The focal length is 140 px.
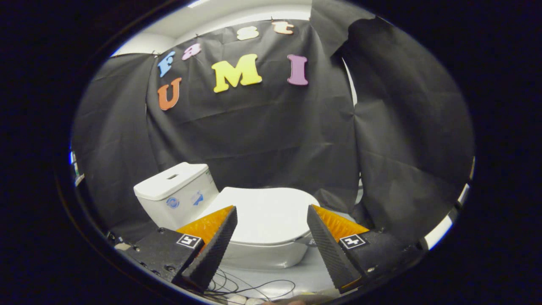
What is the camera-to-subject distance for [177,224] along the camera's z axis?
0.305 meters

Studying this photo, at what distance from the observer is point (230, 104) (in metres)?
0.936

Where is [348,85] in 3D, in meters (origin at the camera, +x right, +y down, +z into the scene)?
(0.485, -0.524, 0.682)

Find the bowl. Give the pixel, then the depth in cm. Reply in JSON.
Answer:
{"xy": [262, 253], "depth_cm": 29.9}

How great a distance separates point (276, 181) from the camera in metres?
1.146

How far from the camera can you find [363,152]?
0.662 metres

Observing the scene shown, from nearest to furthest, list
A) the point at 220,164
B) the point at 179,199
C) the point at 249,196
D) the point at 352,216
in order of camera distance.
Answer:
the point at 179,199
the point at 249,196
the point at 352,216
the point at 220,164

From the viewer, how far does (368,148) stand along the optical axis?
616 millimetres

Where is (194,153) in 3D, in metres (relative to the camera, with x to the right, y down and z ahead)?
(-0.735, -0.009, 1.095)

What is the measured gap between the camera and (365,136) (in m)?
0.632

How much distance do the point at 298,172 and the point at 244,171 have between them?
17.92 inches

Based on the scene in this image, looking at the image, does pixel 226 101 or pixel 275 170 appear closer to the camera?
pixel 226 101

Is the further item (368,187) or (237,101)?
(237,101)

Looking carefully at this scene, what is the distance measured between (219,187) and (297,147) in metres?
0.823

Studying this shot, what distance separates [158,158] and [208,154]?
64.0 cm

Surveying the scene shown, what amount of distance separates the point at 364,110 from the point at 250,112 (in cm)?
77.9

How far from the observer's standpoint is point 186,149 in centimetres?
108.0

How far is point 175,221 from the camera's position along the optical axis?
302 millimetres
